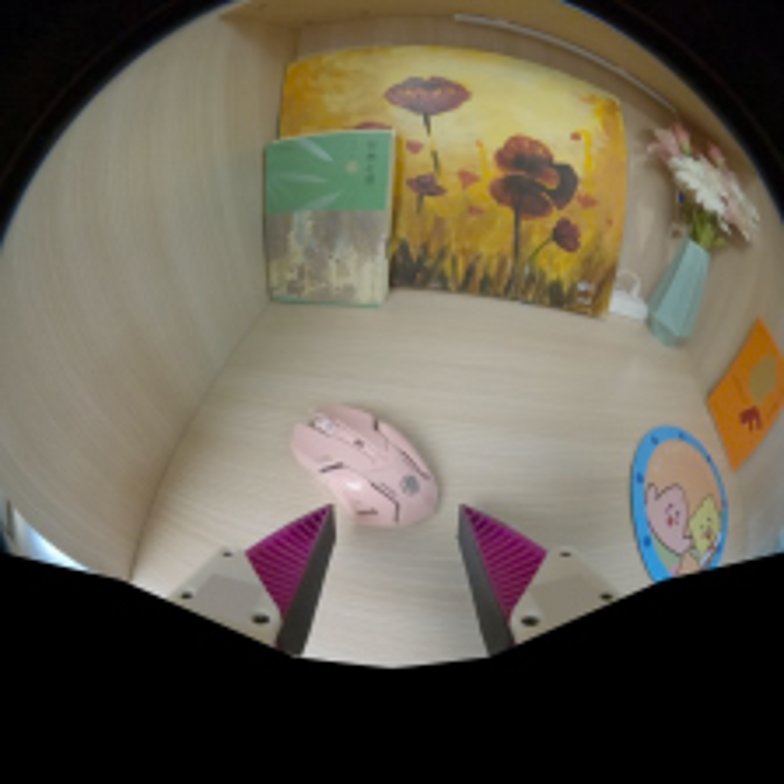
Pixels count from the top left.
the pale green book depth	33 cm
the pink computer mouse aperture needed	6 cm
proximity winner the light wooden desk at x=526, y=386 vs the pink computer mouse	the pink computer mouse
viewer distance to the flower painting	30 cm
